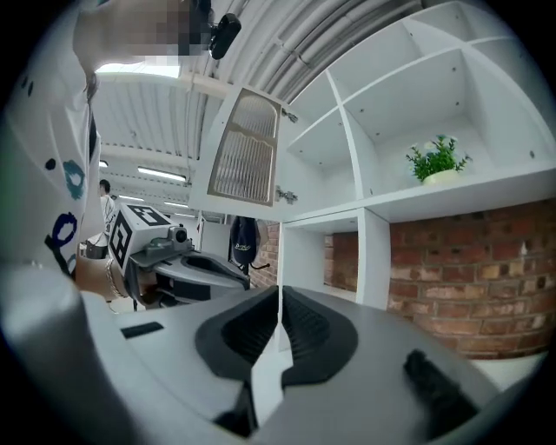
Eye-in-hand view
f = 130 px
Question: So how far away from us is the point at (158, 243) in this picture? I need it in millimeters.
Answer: about 124 millimeters

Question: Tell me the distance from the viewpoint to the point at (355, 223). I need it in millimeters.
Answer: about 314 millimeters

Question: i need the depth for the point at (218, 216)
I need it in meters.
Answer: about 3.218 meters

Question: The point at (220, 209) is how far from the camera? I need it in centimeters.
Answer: about 35.5 centimeters

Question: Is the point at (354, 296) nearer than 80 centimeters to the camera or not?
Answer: yep

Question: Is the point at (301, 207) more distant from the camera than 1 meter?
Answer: nope

